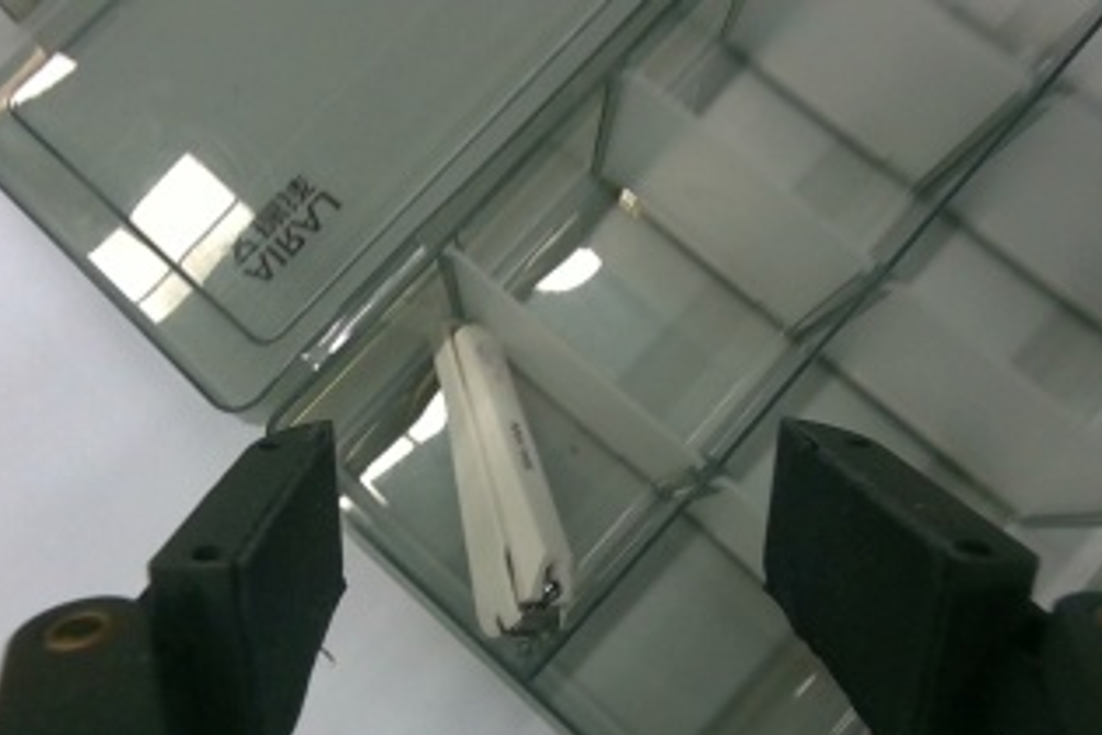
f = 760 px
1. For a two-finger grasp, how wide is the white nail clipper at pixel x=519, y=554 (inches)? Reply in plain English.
The real-world width of the white nail clipper at pixel x=519, y=554 is close to 0.6 in.
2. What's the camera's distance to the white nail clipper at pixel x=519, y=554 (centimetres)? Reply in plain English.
Looking through the camera, the white nail clipper at pixel x=519, y=554 is about 13.8 cm away.
